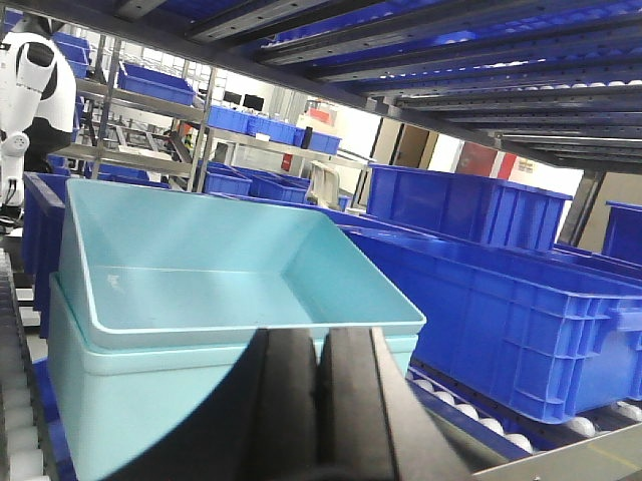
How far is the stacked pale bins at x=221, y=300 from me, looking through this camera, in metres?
0.560 m.
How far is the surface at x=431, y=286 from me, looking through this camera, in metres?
0.709 m.
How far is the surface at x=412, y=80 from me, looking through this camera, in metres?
1.025 m.
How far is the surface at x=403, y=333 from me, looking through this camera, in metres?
0.491 m.
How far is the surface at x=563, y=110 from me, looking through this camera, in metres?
1.036 m.
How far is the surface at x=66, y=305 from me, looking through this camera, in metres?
0.412 m.
